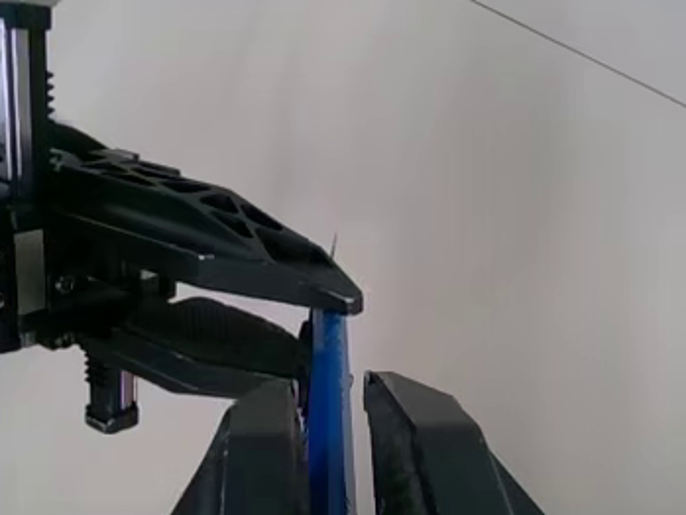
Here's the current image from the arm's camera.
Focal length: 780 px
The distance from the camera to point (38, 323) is 17.2 cm.
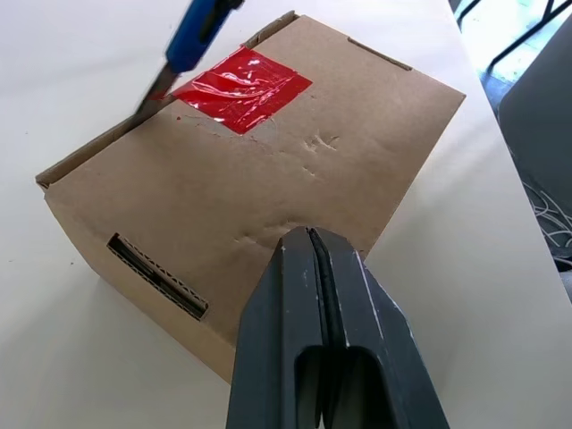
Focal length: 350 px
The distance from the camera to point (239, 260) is 10.0 cm.
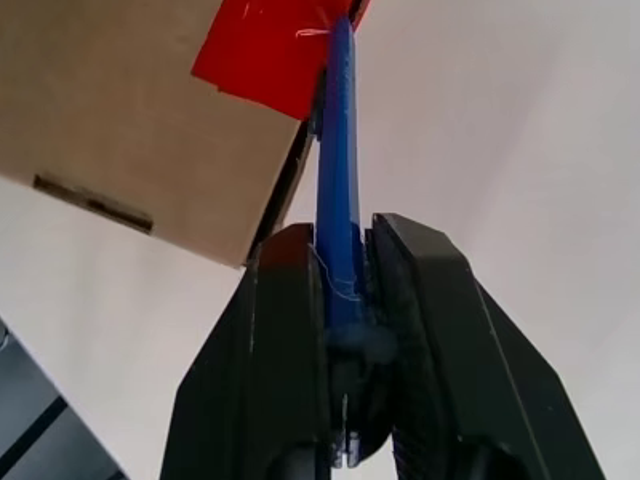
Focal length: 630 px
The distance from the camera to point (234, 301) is 7.3 cm.
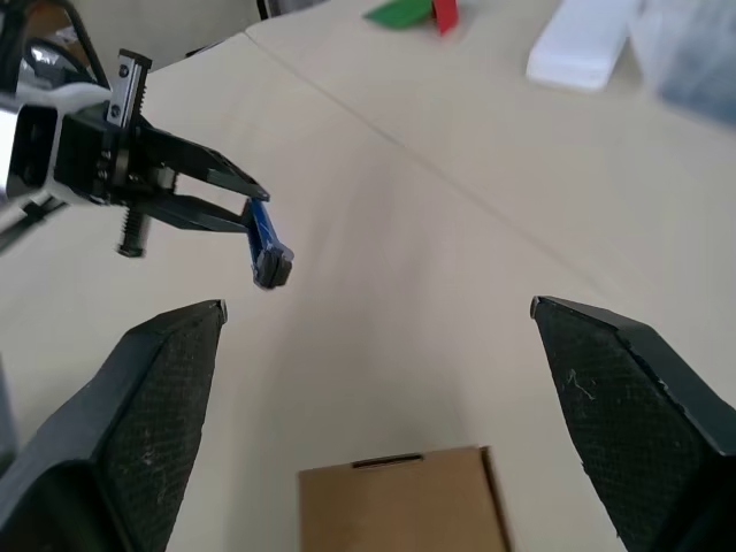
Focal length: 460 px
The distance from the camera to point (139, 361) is 6.7 cm.
